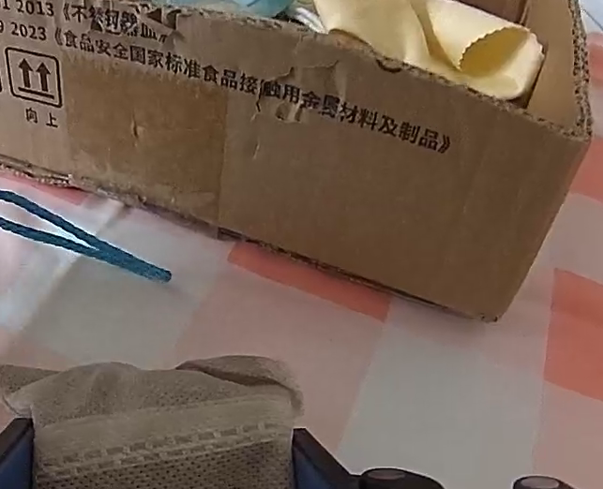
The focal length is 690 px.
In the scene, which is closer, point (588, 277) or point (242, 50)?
point (242, 50)

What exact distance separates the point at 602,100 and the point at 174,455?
0.328 metres

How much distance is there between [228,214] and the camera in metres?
0.221

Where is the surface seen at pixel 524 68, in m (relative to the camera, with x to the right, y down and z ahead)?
(0.096, -0.073, 0.279)

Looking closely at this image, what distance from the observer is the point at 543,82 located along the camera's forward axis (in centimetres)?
26.0

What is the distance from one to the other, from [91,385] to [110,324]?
7.7cm

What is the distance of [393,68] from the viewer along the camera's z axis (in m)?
0.172

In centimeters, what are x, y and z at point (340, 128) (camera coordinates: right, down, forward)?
(1.1, -3.1, 18.9)

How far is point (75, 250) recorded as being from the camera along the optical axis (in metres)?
0.216

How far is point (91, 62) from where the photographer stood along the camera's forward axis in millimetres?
197

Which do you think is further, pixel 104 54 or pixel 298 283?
pixel 298 283

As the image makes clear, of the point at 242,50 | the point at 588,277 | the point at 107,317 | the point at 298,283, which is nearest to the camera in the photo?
the point at 242,50

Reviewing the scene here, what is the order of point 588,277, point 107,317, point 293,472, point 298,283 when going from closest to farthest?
point 293,472
point 107,317
point 298,283
point 588,277

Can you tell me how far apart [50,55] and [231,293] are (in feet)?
0.305

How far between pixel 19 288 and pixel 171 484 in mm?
109

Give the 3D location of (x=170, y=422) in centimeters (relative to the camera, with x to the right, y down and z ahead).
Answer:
(-2.3, 3.2, 12.1)

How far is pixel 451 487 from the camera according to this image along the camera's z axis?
0.182m

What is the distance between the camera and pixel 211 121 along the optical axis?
0.652 feet

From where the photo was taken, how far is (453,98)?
0.172 metres

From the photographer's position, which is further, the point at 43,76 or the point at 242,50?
the point at 43,76

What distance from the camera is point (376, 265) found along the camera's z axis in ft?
0.711

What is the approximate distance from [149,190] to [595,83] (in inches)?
10.84

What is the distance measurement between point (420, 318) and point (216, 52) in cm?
10.5
